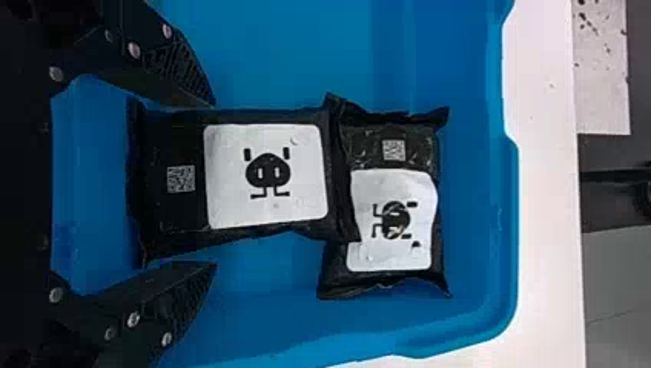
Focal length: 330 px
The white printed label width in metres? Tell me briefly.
0.05 m or so.
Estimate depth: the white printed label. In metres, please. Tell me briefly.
Maybe 0.22 m.
